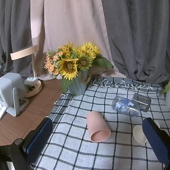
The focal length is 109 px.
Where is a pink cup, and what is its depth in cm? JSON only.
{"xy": [98, 129], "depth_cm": 32.7}
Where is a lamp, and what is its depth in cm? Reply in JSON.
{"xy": [25, 52], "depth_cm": 44.5}
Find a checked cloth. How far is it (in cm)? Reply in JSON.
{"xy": [98, 158], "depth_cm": 29.9}
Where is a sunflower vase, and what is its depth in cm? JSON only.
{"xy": [79, 84], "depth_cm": 55.0}
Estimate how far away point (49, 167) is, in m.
0.256
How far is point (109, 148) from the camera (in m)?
0.334
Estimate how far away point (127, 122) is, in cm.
43.4
